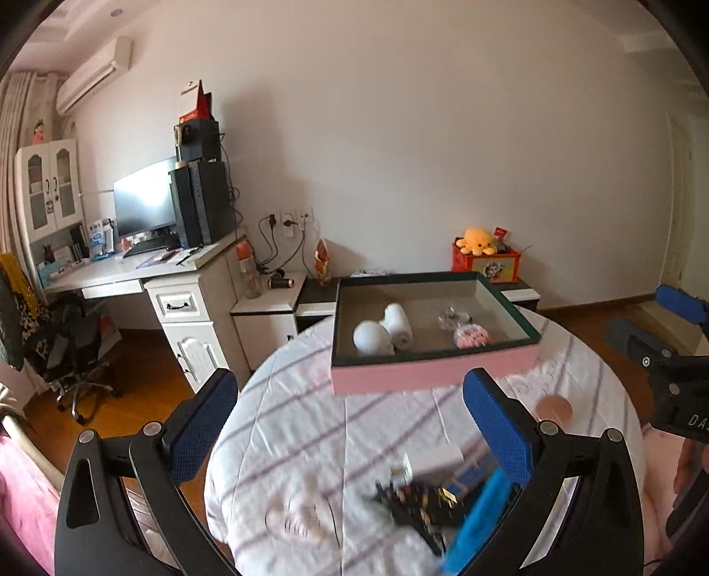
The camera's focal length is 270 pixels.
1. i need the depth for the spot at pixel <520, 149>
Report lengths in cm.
It's roughly 112.7 centimetres from the lens.
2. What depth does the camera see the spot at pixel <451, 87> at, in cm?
It's 102.4 centimetres away.
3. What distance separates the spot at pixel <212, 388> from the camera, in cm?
8.6 centimetres or so.
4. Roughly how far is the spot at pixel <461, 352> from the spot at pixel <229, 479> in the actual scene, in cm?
About 29.0 centimetres, straight-line.
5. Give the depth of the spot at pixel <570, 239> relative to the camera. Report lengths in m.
Maybe 1.316 metres.
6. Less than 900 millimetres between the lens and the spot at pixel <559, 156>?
no
